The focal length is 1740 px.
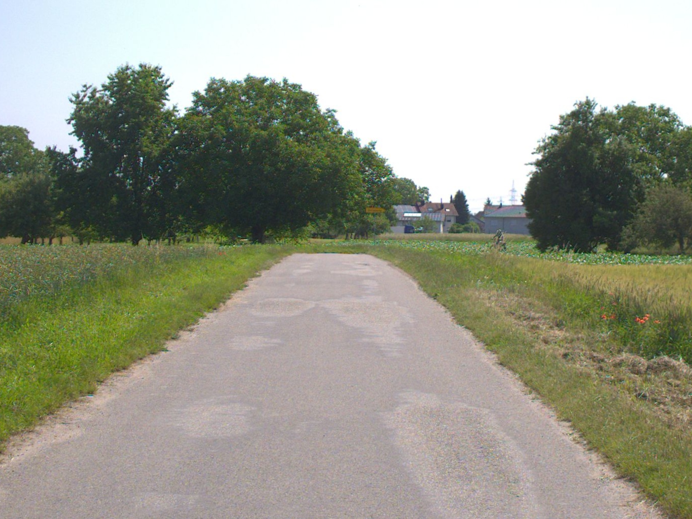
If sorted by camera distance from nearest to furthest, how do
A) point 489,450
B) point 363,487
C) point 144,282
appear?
point 363,487 < point 489,450 < point 144,282

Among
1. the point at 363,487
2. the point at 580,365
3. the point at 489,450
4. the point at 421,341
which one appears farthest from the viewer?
the point at 421,341

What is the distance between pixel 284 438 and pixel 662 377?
511 cm

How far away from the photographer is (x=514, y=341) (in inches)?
792

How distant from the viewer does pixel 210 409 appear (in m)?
13.7

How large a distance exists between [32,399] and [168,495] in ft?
12.9

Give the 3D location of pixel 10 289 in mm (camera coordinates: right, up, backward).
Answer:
(-3993, -361, -20658)

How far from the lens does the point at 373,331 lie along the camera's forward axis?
74.5 ft

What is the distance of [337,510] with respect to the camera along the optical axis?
9.03 m

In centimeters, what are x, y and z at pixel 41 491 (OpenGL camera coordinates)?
(-172, -131, -983)

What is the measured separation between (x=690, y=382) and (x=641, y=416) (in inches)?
119

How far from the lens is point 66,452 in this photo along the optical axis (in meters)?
11.4

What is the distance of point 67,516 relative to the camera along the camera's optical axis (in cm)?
897

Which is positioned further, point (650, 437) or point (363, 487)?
point (650, 437)

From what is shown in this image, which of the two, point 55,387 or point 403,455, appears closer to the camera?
point 403,455

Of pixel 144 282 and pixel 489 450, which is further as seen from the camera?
pixel 144 282

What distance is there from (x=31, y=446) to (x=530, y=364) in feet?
23.3

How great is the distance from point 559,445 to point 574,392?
2.66 meters

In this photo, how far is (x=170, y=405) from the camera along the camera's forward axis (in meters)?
14.2

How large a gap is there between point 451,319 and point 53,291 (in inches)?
237

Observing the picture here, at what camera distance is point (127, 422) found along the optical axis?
13.0 meters

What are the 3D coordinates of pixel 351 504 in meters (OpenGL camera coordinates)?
(0.03, -1.30, -9.31)

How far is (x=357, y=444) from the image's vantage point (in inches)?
459
